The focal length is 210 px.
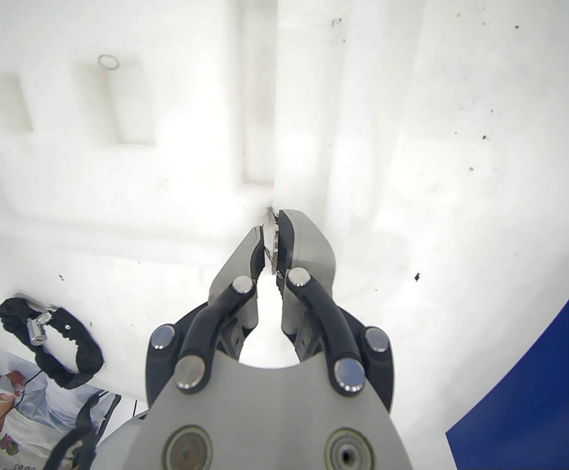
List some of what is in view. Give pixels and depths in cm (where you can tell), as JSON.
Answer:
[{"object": "foam block", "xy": [178, 186], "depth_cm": 17.2}, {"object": "small metal ring", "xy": [109, 61]}, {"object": "small metal key", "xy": [274, 249]}]

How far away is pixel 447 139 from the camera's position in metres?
0.127

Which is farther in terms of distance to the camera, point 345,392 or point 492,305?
point 492,305

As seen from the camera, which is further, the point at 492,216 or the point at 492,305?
the point at 492,305

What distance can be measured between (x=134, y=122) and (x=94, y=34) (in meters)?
0.065

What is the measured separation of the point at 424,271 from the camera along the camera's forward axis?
0.558 ft

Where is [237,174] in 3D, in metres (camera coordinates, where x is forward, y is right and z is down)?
(0.164, -0.030, -0.041)

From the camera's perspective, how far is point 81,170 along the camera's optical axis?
0.181 m

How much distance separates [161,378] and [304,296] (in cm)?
5.1

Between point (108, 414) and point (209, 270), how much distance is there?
100.3 centimetres

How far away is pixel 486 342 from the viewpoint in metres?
0.191

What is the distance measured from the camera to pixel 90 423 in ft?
1.818

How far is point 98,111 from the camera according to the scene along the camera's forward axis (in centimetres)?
15.7

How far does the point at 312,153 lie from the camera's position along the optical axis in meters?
0.149

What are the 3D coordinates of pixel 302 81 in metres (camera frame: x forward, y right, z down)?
(0.131, 0.017, -0.093)

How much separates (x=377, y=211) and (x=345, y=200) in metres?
0.026

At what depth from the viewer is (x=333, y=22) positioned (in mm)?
115
